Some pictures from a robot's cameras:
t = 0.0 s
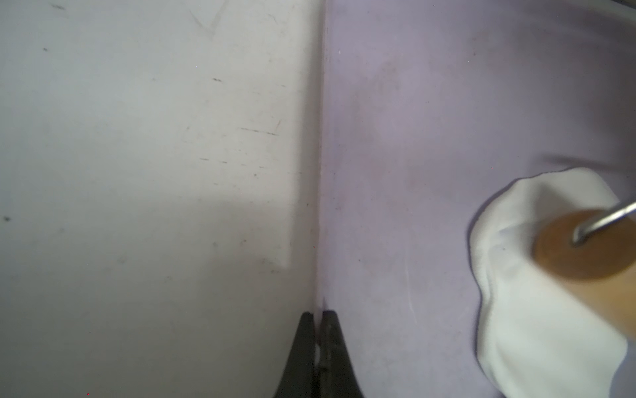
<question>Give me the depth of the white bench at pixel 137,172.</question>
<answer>About 8.8cm.</answer>
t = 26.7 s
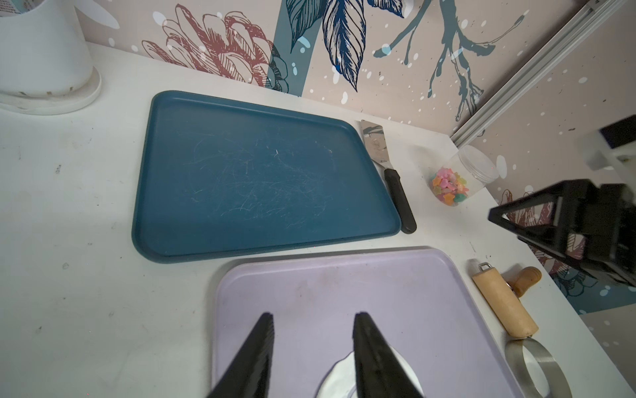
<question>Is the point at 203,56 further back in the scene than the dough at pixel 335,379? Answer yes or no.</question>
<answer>Yes.</answer>
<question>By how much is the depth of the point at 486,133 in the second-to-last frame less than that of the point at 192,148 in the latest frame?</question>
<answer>19.7cm.</answer>
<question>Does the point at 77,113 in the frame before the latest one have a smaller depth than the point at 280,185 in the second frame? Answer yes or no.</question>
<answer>Yes.</answer>
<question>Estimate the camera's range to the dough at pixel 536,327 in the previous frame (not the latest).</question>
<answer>About 11.3cm.</answer>
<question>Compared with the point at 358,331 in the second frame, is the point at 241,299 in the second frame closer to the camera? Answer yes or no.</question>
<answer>No.</answer>
